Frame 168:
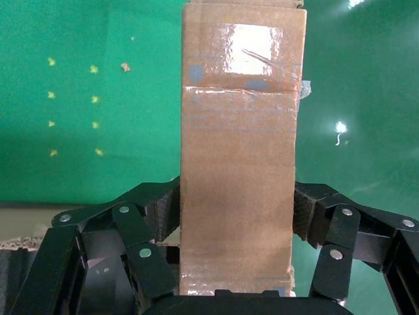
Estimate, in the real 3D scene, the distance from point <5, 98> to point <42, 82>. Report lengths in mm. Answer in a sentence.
The real-world distance between point <5, 98> and point <42, 82> is approximately 66 mm.
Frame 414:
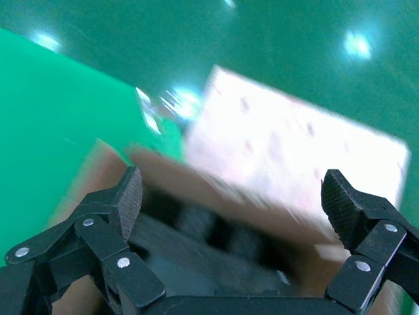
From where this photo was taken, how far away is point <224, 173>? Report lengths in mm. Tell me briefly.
The camera sees point <224, 173> at a depth of 472 mm.
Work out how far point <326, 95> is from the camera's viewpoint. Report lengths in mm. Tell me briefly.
The distance between the lens and point <326, 95> is 502 mm.
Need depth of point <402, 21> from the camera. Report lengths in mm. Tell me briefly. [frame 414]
By my estimate, point <402, 21> is 532 mm from the camera.
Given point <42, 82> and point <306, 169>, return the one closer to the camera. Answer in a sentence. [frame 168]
Comparing point <42, 82> with point <306, 169>, the nearer to the camera is point <42, 82>.
